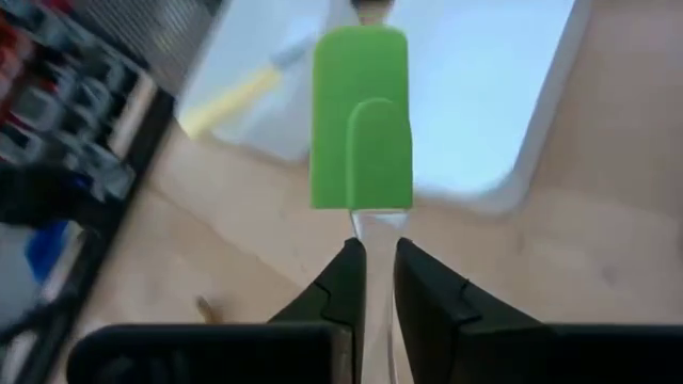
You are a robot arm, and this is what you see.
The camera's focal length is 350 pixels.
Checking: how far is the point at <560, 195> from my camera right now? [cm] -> around 22.4 cm
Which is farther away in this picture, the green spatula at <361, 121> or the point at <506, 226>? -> the point at <506, 226>
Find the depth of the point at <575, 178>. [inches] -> around 8.8 in
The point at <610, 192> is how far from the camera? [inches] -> around 8.3 in
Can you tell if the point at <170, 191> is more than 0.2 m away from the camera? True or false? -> true
